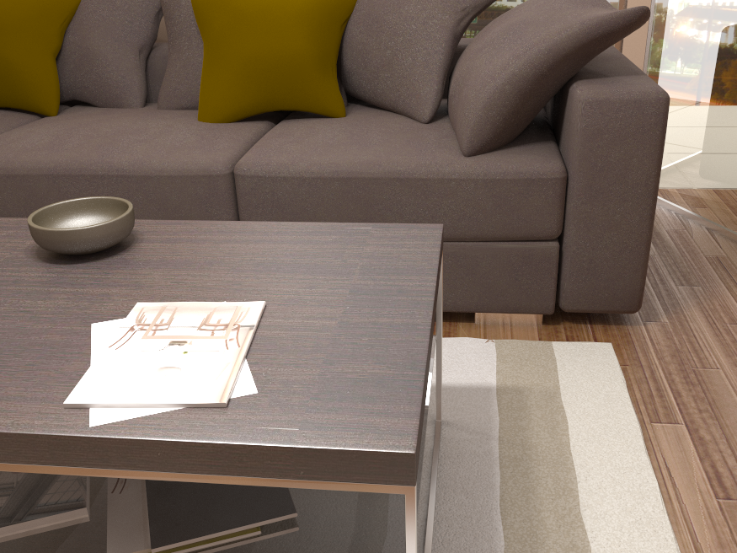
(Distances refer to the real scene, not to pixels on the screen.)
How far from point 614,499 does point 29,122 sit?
2.58 m

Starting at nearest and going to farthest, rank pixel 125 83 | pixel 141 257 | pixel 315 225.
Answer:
1. pixel 141 257
2. pixel 315 225
3. pixel 125 83

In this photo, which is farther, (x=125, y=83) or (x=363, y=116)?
(x=125, y=83)

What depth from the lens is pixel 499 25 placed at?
242cm

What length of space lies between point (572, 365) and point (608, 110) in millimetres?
743

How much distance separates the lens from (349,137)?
2.47 meters

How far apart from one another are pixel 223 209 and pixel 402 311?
3.94 feet

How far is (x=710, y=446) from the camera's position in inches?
72.3

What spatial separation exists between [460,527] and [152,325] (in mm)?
799

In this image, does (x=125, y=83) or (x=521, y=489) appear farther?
(x=125, y=83)

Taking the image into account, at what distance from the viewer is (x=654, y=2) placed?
3.30m

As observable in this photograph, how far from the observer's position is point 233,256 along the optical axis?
1602mm

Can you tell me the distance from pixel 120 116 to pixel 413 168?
1.26 m

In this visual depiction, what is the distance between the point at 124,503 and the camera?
131cm

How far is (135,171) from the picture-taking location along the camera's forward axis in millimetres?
2368

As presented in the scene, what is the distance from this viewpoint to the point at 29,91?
302 centimetres

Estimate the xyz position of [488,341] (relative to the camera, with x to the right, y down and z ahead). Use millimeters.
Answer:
(379, 207, 2354)

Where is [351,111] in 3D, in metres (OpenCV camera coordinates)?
(-0.06, -0.63, 2.87)

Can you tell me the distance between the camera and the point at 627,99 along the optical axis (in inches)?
82.3

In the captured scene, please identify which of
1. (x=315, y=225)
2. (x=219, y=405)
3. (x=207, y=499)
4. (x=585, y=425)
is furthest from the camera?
(x=585, y=425)

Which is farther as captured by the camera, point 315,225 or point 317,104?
point 317,104

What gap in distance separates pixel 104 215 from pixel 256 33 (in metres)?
1.21

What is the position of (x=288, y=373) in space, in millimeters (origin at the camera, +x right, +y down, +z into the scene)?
(-125, 150, 1163)
